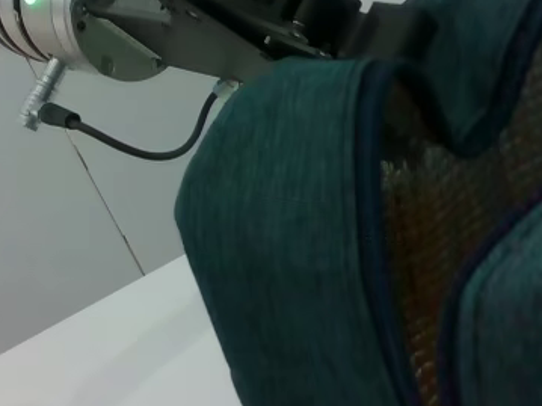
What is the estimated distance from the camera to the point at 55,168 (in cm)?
125.3

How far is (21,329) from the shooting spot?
1324 millimetres

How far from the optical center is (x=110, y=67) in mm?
380

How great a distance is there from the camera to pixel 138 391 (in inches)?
22.85

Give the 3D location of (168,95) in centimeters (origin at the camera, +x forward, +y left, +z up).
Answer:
(125.2, 14.2, 14.8)

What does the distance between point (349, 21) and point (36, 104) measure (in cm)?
17.3

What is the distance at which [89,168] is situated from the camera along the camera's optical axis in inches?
49.60

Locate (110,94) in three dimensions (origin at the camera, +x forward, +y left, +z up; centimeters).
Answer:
(123.7, 21.9, 14.9)

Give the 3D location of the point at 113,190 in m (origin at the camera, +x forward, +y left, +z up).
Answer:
(1.274, 0.221, 0.017)

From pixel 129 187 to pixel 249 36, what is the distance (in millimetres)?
999

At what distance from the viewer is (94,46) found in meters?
0.37

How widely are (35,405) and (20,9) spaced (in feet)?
1.09

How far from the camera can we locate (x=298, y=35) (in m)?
0.28

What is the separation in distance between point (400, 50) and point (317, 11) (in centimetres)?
3.1

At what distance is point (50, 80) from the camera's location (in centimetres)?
39.6

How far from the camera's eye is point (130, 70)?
15.12 inches

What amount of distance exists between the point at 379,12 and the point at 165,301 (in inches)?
18.36
